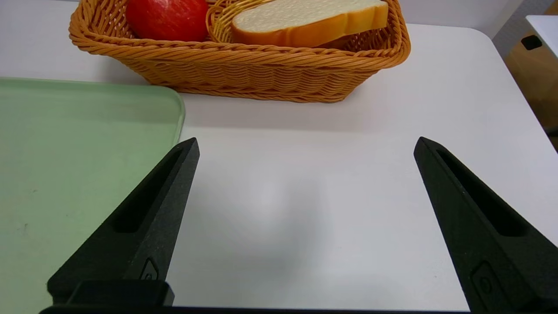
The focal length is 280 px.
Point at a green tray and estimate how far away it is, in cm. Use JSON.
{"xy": [66, 152], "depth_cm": 26.9}
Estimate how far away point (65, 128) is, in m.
0.284
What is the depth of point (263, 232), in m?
0.242
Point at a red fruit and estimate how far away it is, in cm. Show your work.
Location: (167, 17)
Edge pixels: (126, 20), (205, 20)
Apparent span = 205 - 126 = 79 px
Actual span: about 7.5 cm
Distance from the camera = focal length * actual span / apparent span = 280 * 7.5 / 79 = 26.6 cm
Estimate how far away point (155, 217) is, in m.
0.080
